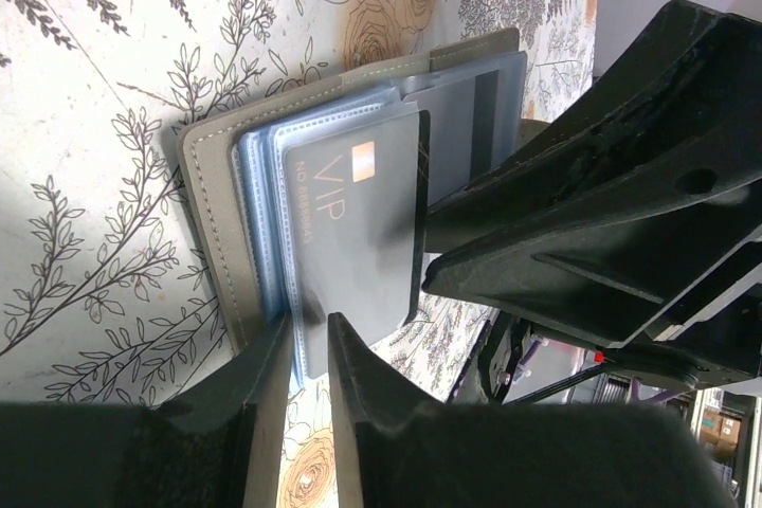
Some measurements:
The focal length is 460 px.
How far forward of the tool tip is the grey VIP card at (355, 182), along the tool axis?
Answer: That'd be 26 mm.
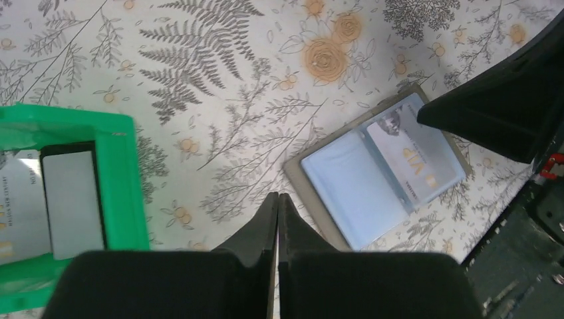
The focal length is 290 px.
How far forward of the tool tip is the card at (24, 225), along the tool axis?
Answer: That'd be 23 mm.
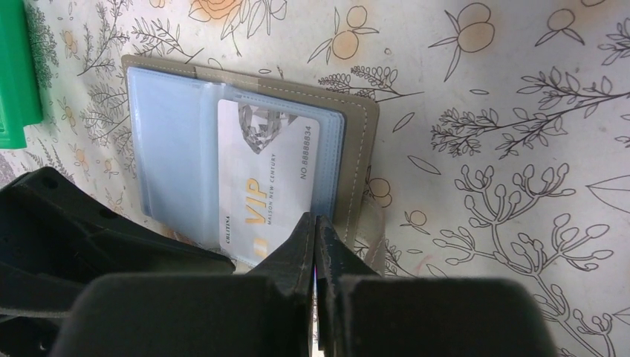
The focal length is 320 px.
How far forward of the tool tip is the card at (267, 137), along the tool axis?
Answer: That'd be 30 mm.
